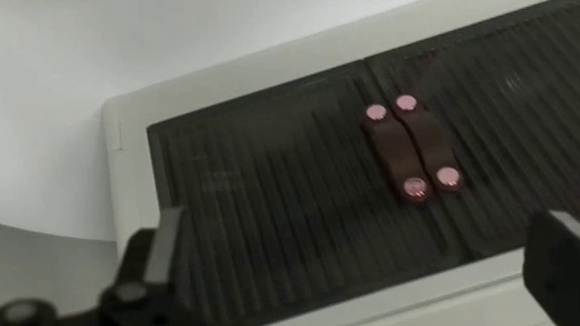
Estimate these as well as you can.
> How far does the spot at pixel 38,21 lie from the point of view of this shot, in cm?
~45.6 cm.
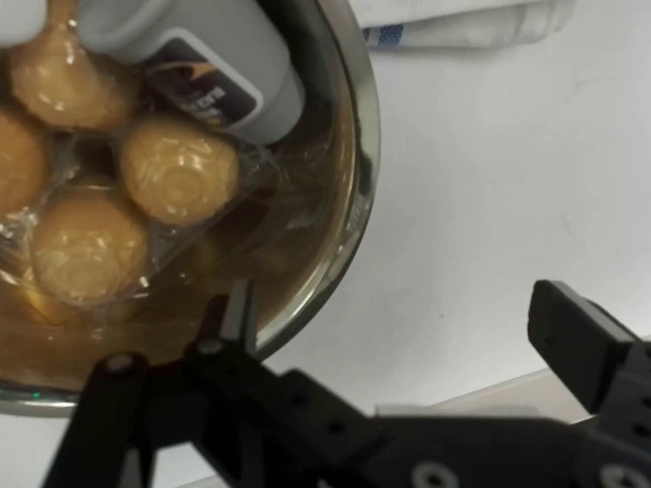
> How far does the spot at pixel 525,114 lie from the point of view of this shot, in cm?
~25.5 cm.
